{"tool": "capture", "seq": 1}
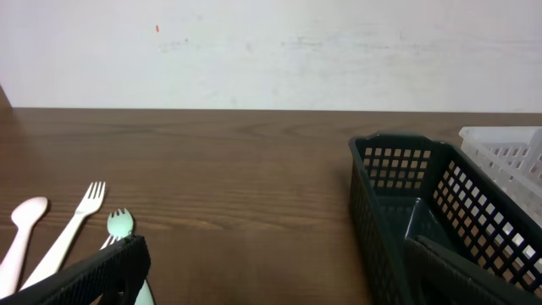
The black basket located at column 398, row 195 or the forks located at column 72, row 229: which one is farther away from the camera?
The black basket

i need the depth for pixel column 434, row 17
~527 millimetres

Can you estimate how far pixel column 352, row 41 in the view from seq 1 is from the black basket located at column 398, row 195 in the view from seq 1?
~331 millimetres

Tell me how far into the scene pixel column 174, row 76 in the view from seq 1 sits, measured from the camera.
~575 millimetres

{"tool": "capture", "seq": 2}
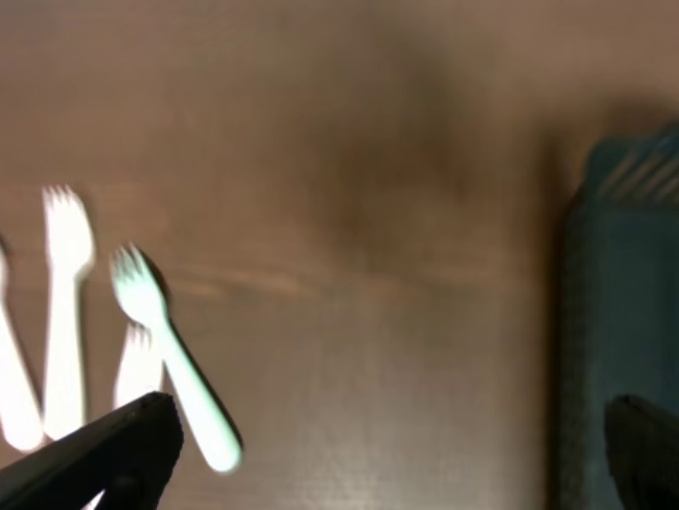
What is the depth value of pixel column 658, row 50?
~309 millimetres

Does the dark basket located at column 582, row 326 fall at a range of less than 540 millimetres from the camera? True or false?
True

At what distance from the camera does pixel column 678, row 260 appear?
~278 millimetres

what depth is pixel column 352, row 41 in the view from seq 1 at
~547 millimetres

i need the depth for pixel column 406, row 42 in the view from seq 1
~551 millimetres

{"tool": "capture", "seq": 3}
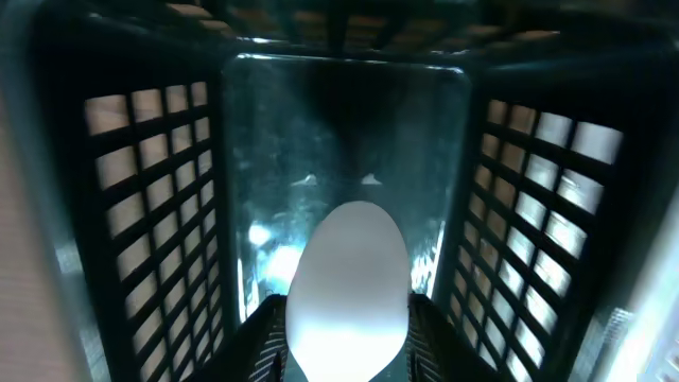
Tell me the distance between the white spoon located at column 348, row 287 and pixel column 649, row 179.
~69 millimetres

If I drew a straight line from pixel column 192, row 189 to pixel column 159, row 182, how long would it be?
~19 millimetres

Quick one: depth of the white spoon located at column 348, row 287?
~89 millimetres

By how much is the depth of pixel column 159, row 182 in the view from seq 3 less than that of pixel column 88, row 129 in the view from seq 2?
258 millimetres

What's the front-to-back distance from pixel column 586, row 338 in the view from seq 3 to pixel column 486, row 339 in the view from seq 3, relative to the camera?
~42 millimetres

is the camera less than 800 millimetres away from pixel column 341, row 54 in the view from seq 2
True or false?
True

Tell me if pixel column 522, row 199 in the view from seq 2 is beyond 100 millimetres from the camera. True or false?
True

